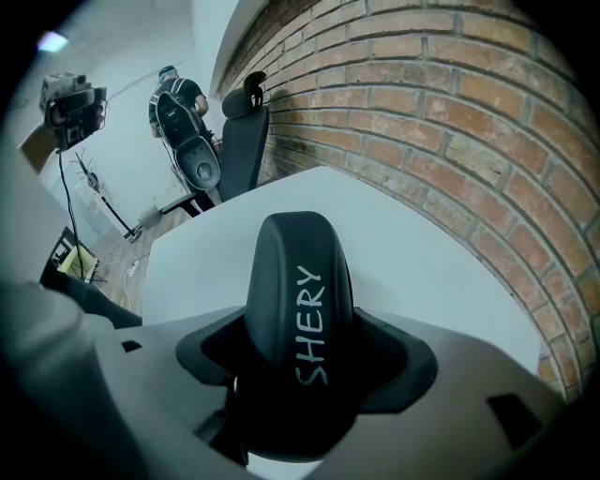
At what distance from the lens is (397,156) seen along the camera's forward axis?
0.253 m

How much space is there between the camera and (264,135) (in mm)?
388

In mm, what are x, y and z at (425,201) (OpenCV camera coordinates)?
(272, -83, 245)

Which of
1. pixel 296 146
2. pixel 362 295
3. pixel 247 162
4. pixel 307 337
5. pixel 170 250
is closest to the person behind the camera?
pixel 307 337

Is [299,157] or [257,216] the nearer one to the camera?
[257,216]

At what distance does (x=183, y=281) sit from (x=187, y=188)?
152.8cm

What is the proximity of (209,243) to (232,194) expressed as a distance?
44.2 centimetres

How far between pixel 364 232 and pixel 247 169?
0.464 m

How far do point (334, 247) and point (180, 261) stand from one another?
307 mm

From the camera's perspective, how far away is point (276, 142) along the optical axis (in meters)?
0.696

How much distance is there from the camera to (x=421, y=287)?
0.173 meters

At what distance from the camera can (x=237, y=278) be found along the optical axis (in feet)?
0.685

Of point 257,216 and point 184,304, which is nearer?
point 184,304

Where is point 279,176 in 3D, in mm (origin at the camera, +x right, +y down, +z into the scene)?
(-134, -408, 874)

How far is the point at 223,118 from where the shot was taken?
1.534 meters

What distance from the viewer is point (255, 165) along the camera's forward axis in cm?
45.0

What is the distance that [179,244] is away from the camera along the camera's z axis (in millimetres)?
270
